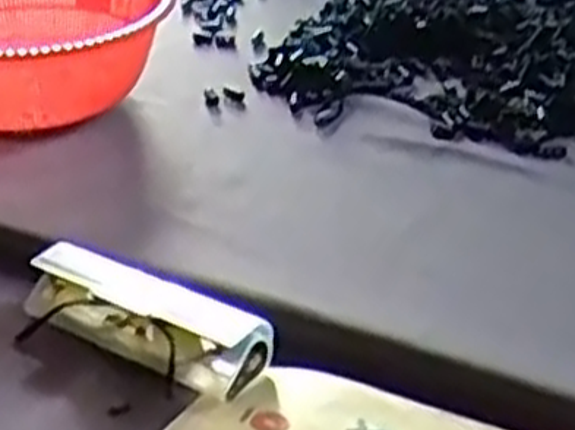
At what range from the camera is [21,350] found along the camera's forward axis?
2.009ft

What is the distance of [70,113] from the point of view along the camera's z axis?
32.21 inches

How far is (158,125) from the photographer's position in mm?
841

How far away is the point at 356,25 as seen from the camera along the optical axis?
0.95m

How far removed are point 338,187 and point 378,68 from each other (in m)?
0.21

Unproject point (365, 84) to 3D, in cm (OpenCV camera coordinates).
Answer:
(6.5, -11.0, 89.4)

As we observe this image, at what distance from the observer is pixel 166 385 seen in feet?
1.87

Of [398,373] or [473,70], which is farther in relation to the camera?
[473,70]

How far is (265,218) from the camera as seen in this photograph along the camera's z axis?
694 mm

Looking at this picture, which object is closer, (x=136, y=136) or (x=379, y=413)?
(x=379, y=413)

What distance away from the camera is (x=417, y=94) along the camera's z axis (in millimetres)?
878

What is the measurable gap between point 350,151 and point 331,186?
0.06 metres

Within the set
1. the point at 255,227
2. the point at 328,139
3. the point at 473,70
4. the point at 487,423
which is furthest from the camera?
the point at 473,70

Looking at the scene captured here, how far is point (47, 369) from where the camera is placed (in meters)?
0.60

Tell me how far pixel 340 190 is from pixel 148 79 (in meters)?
0.24

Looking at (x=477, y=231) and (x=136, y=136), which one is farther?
(x=136, y=136)

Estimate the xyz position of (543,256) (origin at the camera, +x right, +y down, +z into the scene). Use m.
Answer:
(0.165, 0.027, 0.697)

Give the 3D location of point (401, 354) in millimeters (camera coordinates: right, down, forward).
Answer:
(60, 74, 572)

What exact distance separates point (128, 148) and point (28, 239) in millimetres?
153

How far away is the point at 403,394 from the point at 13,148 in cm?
38.4

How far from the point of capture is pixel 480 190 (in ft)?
2.48

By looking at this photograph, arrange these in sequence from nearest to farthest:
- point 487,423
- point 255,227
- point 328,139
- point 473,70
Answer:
point 487,423
point 255,227
point 328,139
point 473,70

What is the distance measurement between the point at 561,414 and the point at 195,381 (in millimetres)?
189
